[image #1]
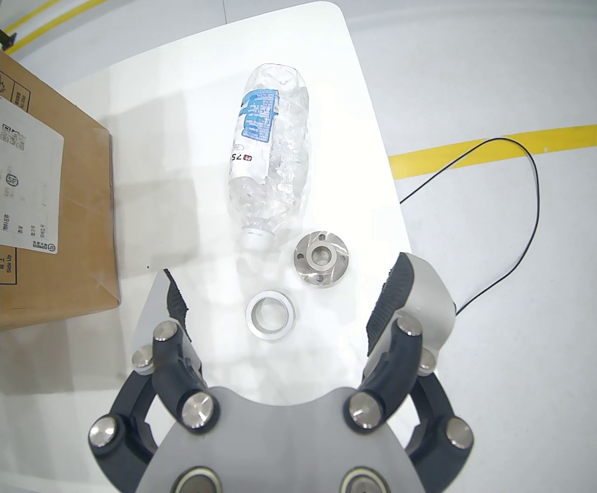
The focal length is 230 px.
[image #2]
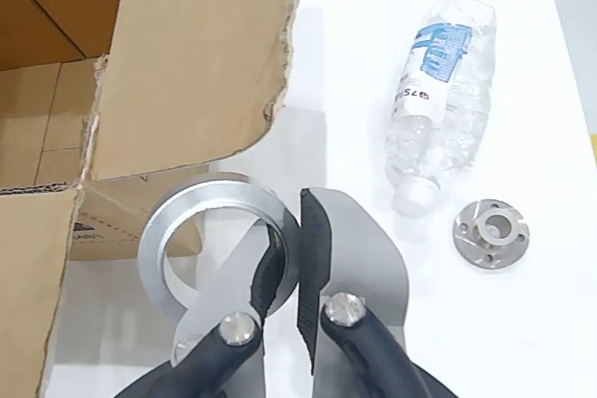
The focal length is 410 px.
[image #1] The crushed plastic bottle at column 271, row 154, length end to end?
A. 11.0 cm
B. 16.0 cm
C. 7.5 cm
B.
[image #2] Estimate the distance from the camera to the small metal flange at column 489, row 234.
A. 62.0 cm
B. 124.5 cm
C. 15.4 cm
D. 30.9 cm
D.
